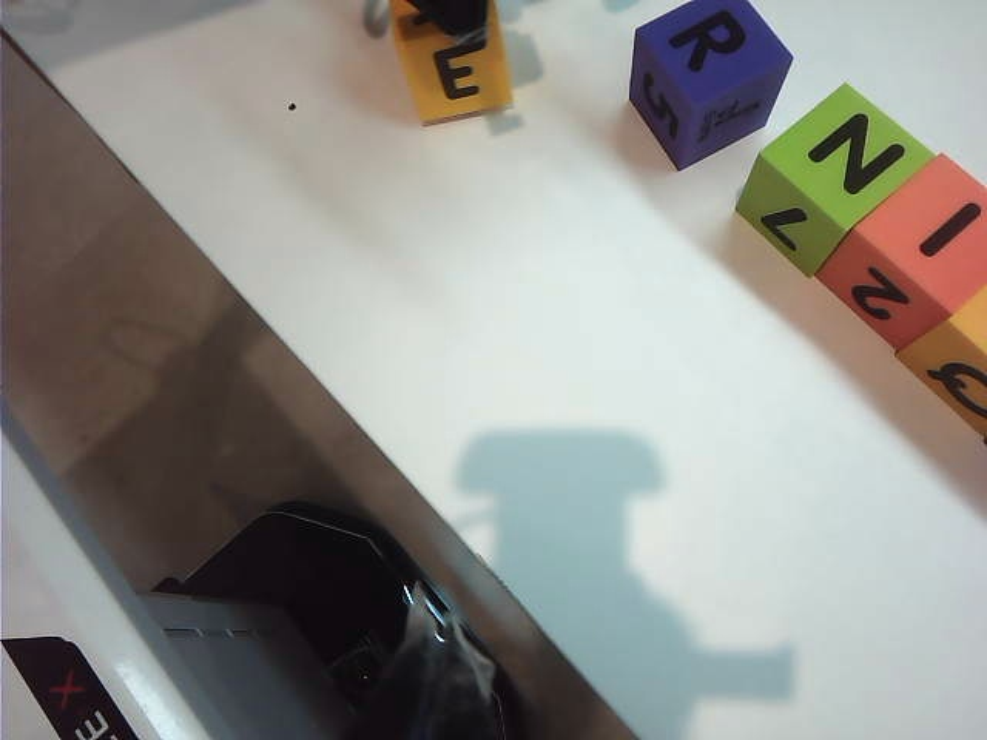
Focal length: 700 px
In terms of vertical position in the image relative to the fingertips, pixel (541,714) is further down.
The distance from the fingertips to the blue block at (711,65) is 29 cm.
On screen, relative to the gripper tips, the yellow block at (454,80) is higher.
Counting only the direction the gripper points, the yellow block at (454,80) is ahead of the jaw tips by 31 cm.
